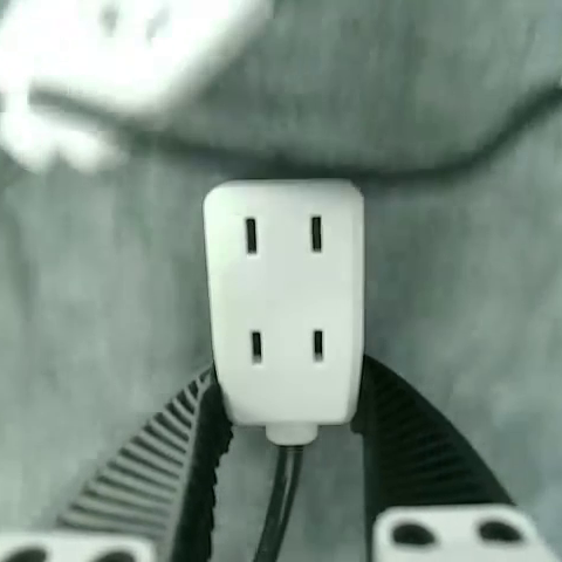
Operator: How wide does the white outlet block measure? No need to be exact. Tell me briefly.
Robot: Just about 3 centimetres.
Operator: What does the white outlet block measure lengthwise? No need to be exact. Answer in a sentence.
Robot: I'd guess 5 centimetres.
